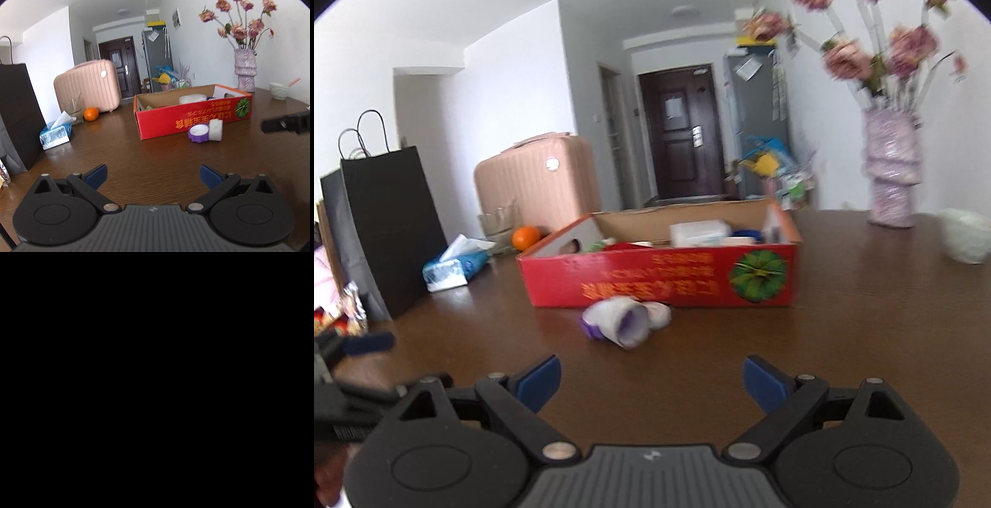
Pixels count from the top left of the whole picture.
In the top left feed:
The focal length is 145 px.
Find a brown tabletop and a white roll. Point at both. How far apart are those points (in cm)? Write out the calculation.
Brown tabletop: pixel (151, 155), depth ≈ 28.1 cm
White roll: pixel (215, 129), depth ≈ 26.7 cm
Gap in the image plane ≈ 13.7 cm
Depth gap = 28.1 − 26.7 = 1.4 cm
Total distance = √(gap in the image plane² + depth gap²) = √(13.7² + 1.4²) = 13.8 cm
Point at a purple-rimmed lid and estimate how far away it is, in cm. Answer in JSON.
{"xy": [198, 133], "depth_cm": 28.5}
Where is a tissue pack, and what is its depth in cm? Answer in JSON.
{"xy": [56, 133], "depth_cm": 37.8}
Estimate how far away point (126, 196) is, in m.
0.19
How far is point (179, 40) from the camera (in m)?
2.15
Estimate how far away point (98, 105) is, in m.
0.61
